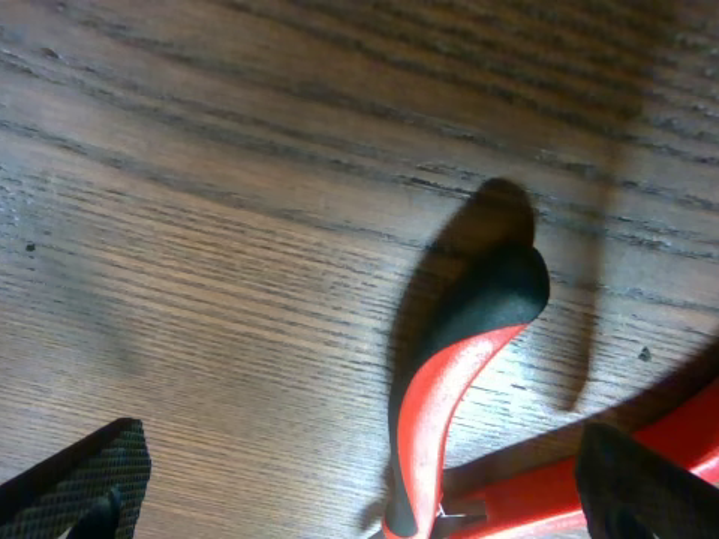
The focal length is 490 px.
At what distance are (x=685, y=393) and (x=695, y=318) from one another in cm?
2.0

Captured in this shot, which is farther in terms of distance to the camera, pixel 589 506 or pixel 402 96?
pixel 589 506

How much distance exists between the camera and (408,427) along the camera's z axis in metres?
0.094

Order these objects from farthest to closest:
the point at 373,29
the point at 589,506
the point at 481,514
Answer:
the point at 481,514 → the point at 589,506 → the point at 373,29

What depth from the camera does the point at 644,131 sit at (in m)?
0.068

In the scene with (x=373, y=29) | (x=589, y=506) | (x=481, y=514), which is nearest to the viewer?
(x=373, y=29)

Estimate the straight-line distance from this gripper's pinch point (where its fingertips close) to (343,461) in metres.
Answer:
0.026

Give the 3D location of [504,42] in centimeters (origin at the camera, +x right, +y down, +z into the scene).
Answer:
(1.9, -3.0, 6.3)

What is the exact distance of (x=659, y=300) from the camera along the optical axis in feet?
0.277

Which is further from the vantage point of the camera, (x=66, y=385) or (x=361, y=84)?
(x=66, y=385)

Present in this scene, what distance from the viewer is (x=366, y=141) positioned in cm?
7.2

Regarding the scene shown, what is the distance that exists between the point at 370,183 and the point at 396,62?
18 mm

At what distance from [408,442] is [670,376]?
53mm

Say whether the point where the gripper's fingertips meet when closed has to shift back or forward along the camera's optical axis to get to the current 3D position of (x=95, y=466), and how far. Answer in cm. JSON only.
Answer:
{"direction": "back", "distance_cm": 1.8}

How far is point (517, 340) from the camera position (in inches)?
3.61

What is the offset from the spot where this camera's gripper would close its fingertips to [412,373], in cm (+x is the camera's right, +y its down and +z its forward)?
(1.0, -1.6, -0.6)

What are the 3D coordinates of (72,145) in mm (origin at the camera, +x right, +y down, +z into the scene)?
(-45, -19, 75)

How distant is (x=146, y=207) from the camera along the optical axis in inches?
3.18

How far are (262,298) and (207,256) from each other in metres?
0.013

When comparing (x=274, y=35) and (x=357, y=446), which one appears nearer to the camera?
(x=274, y=35)

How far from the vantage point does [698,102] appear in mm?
65

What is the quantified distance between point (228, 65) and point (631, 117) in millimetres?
56

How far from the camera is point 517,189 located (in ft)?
0.244

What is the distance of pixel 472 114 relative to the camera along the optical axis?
0.068 m

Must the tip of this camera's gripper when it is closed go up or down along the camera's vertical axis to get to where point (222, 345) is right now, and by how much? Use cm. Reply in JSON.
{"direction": "up", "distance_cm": 1.9}

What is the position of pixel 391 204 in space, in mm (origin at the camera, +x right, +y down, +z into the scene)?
(5, -10, 77)

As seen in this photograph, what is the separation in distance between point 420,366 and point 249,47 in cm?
5.8
